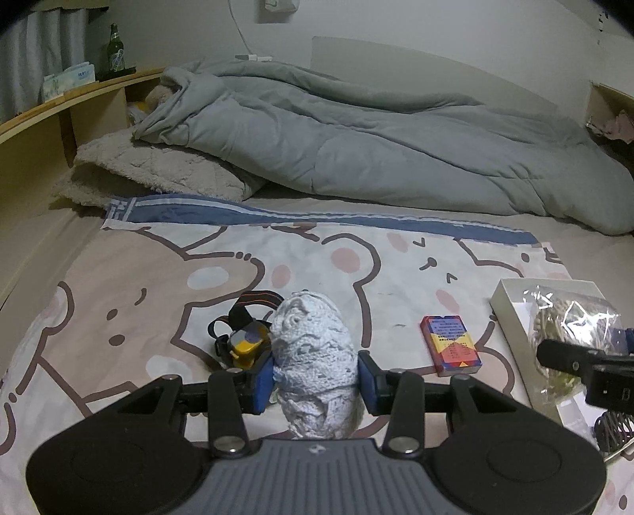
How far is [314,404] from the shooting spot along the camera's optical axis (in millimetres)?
124

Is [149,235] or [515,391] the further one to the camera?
[149,235]

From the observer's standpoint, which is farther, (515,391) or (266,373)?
(515,391)

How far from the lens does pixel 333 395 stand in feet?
0.41

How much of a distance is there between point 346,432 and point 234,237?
0.42 metres

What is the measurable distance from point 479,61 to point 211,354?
1356 millimetres

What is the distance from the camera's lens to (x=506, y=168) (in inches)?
24.77

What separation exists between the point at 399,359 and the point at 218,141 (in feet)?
1.71

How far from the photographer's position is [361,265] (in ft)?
1.49

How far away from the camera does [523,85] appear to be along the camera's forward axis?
822 mm

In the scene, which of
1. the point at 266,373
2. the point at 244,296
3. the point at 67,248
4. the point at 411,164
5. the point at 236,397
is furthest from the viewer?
the point at 411,164

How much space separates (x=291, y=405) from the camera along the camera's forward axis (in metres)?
0.13

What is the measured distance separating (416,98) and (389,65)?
224mm

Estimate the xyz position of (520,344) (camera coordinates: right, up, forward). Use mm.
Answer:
(281, -77, 332)

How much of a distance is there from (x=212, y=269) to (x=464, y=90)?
1174 millimetres

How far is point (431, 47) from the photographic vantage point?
78.6 centimetres

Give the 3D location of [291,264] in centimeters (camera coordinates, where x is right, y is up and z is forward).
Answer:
(-3.8, 3.7, 45.5)

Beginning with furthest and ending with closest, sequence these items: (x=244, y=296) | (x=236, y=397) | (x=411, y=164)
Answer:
1. (x=411, y=164)
2. (x=244, y=296)
3. (x=236, y=397)

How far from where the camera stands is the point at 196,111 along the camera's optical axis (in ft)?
1.59

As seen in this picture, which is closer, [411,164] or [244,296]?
[244,296]

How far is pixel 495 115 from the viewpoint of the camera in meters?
0.78

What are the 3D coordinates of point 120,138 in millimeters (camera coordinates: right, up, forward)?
(-427, 329, 479)

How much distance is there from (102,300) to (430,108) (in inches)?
41.88
